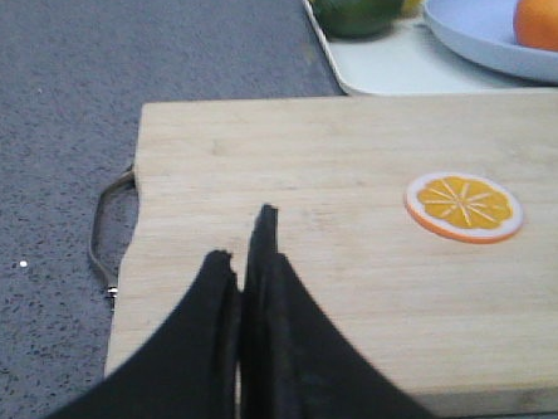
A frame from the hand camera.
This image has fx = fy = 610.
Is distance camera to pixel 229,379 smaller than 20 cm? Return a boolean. True
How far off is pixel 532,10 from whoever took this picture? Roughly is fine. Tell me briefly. Roughly 48 cm from the viewpoint.
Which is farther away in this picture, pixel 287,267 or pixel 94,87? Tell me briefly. Pixel 94,87 is the farther one.
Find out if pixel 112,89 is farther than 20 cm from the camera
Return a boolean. True
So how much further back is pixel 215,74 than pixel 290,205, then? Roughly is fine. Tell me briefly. 17 cm behind.
